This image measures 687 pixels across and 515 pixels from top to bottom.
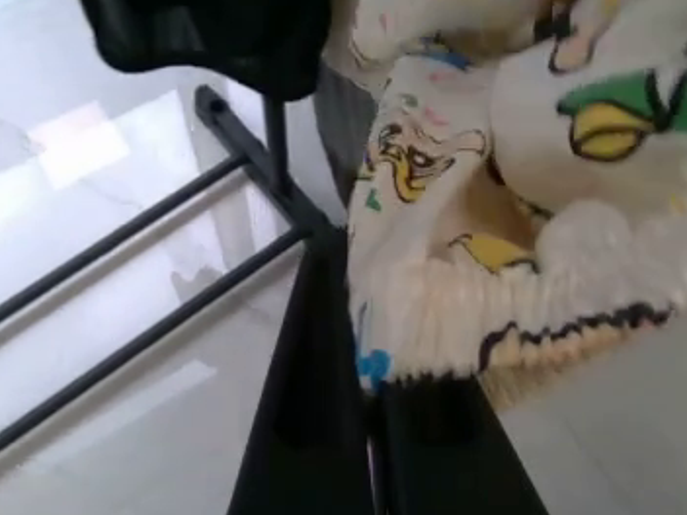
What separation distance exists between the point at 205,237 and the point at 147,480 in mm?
355

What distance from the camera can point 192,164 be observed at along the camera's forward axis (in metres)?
1.007

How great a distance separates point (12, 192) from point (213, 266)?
0.368m

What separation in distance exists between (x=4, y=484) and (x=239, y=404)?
0.311 metres

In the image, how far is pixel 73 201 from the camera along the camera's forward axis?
98.3 cm

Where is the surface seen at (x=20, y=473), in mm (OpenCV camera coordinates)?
(-414, 277, 779)

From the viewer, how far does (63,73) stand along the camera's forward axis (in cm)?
107.8

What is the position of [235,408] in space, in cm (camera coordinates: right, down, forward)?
(-14.6, 20.3, 84.0)

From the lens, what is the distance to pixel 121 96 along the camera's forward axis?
3.473 ft

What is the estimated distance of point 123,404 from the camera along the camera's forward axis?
83.4cm

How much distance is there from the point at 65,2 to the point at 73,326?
63.7cm

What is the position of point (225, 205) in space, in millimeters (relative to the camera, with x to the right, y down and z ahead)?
(-184, -80, 974)

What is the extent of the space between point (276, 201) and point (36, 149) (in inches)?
16.88

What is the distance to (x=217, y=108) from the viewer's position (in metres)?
1.014

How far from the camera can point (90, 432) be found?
0.812 meters

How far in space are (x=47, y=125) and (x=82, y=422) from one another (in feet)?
1.688

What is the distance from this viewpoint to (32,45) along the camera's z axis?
3.612 feet

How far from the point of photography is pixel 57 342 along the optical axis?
0.876 m
